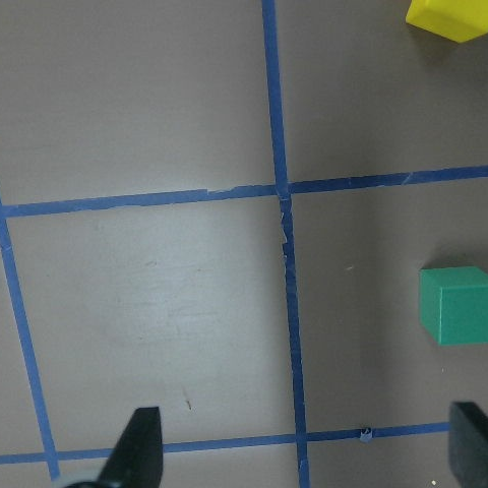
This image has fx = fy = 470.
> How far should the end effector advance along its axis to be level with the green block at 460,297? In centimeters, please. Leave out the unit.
20.4
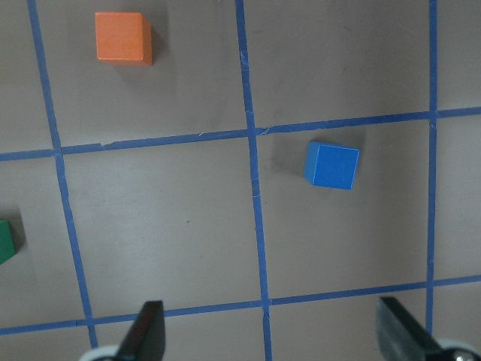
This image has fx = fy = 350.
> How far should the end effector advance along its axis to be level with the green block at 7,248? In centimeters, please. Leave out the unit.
27.9
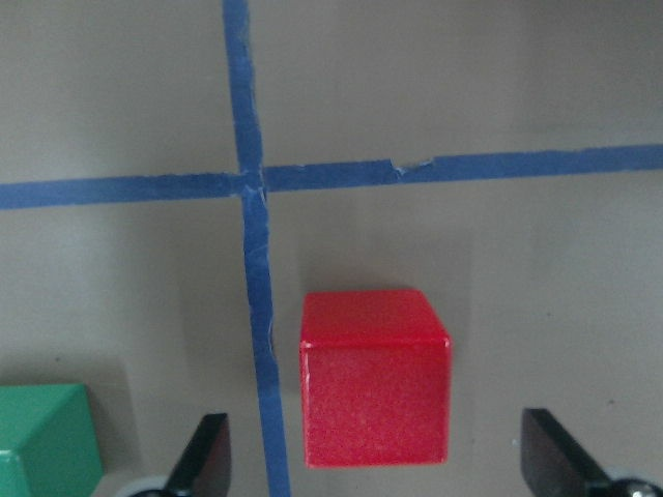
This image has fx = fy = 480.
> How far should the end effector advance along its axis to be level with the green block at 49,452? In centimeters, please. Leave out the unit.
1.4
